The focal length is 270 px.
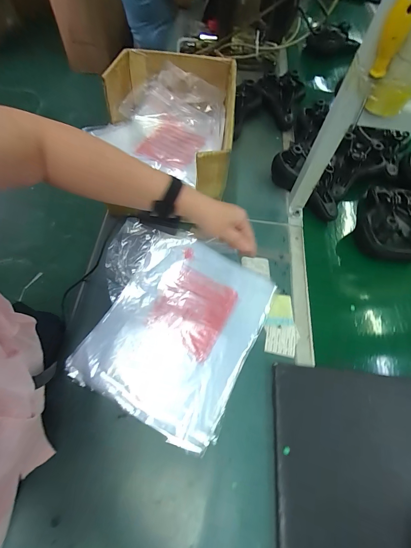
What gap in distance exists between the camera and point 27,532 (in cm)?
42.7

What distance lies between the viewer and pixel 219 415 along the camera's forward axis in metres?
0.53

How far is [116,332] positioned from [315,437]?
0.45m

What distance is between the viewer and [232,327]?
0.62 meters

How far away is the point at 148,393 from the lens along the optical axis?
538 millimetres

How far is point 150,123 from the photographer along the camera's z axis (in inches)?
32.51

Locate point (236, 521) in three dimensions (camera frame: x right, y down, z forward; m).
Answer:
(0.052, 0.414, 0.457)

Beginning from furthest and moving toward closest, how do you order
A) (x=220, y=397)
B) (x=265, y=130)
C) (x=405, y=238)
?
1. (x=265, y=130)
2. (x=405, y=238)
3. (x=220, y=397)

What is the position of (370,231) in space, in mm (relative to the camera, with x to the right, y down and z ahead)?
(435, -111, 722)

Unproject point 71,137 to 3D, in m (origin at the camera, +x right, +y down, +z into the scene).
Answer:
(-0.159, -0.161, 0.324)

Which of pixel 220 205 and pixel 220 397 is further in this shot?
pixel 220 397

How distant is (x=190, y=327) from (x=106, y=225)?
33.3cm

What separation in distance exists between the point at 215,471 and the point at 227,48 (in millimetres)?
1313

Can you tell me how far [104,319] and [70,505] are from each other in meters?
0.32

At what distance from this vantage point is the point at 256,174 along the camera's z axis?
889 mm

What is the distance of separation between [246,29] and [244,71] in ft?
0.57

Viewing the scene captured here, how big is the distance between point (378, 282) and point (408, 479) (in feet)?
2.37

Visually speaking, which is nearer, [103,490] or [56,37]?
[103,490]

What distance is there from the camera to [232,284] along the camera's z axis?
66.4 centimetres

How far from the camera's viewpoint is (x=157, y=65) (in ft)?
2.37

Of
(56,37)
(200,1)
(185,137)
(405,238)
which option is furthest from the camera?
(56,37)

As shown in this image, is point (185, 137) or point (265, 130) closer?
point (185, 137)

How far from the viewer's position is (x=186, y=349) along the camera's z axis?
0.59 m
